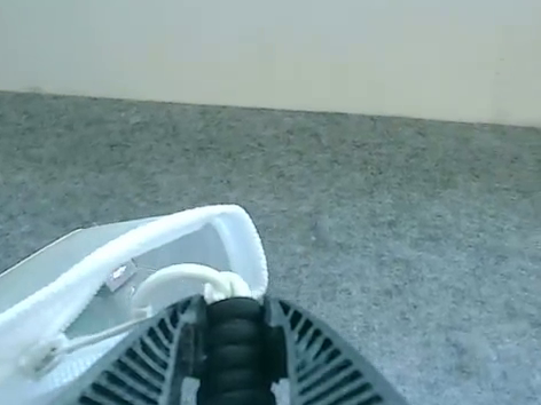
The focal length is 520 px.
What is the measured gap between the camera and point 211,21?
44.4cm

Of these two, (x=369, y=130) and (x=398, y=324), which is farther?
(x=369, y=130)

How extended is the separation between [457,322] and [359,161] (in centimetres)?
17.2

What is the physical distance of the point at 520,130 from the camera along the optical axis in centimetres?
51.5

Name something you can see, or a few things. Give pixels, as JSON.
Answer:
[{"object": "white cord", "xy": [183, 269]}]

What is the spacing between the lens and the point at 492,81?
1.636 feet

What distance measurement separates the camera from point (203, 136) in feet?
1.517

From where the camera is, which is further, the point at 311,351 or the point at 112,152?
the point at 112,152

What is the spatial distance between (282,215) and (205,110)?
15.9cm

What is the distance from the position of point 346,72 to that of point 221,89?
0.118 meters

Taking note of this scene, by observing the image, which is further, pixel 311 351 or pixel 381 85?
pixel 381 85

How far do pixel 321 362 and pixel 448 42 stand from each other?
439mm

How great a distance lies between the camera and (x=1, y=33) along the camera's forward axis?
0.451 m

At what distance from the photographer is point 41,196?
0.392 meters

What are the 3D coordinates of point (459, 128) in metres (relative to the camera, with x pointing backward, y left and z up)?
(-0.505, -0.184, 0.072)

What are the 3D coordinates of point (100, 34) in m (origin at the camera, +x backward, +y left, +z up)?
(-0.450, 0.147, 0.145)

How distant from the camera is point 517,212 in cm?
41.7

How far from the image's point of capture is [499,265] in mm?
366
